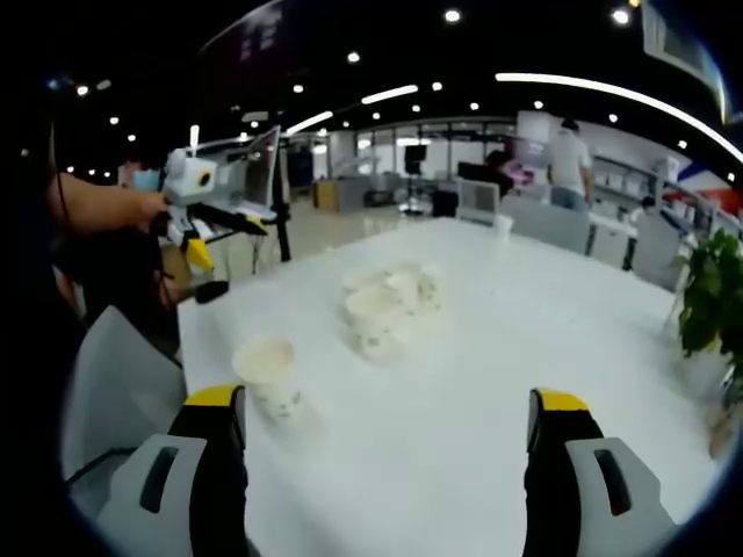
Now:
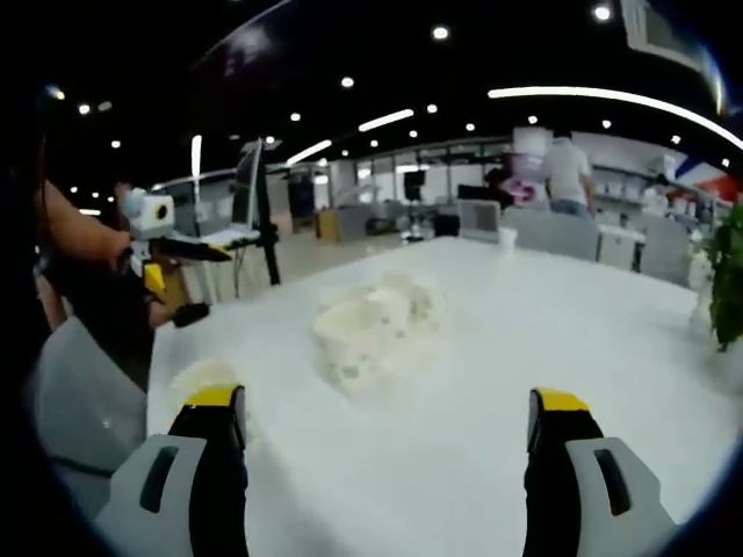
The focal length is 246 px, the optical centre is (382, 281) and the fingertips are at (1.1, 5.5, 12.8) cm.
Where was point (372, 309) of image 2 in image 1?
[388, 293]
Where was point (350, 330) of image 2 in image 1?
[372, 310]
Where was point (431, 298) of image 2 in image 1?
[436, 284]
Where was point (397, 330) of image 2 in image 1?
[408, 309]
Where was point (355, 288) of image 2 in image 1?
[373, 272]
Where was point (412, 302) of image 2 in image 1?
[419, 285]
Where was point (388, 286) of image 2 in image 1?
[400, 272]
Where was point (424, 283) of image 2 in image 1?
[430, 271]
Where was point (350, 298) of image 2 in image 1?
[370, 281]
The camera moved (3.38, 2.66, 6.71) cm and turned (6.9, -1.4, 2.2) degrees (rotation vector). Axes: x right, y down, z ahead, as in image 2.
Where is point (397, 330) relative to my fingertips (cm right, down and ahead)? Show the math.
In image 1: (408, 309)
Lens distortion: small
With the camera's turn undone = (408, 309) rotated by (-6.9, 1.4, -2.2) degrees = (416, 339)
Disparity in x = 416 - 397 = 19 px
Pixels from centre = 416 - 382 = 34 px
Depth = (focal length × move right - pixels from centre × move ahead) / disparity = (246 × 3.38 - 34 × 6.71) / 19 = (831.48 - 228.14) / 19 = 603.34 / 19 = 31.8 cm
Right of the camera = (x - centre x) × depth / focal length = (397 - 382) × 31.8 / 246 = 1.9 cm
Down from the camera = (y - centre y) × depth / focal length = (330 - 281) × 31.8 / 246 = 6.3 cm
From the fingertips = (right, down, depth) - fingertips = (1.9, 6.3, 31.8) - (1.1, 5.5, 12.8) = (0.8, 0.8, 19.0) cm
Between the fingers? no
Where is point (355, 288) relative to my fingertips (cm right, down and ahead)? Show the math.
In image 1: (373, 272)
Lens distortion: small
With the camera's turn undone = (373, 272) rotated by (-6.9, 1.4, -2.2) degrees = (379, 302)
Disparity in x = 379 - 355 = 24 px
Pixels from centre = 379 - 382 = -3 px
Depth = (focal length × move right - pixels from centre × move ahead) / disparity = (246 × 3.38 - (-3) × 6.71) / 24 = (831.48 - (-20.13)) / 24 = 851.61 / 24 = 35.5 cm
Right of the camera = (x - centre x) × depth / focal length = (355 - 382) × 35.5 / 246 = -3.9 cm
Down from the camera = (y - centre y) × depth / focal length = (288 - 281) × 35.5 / 246 = 1.0 cm
From the fingertips = (right, down, depth) - fingertips = (-3.9, 1.0, 35.5) - (1.1, 5.5, 12.8) = (-5.0, -4.5, 22.7) cm
Between the fingers? no
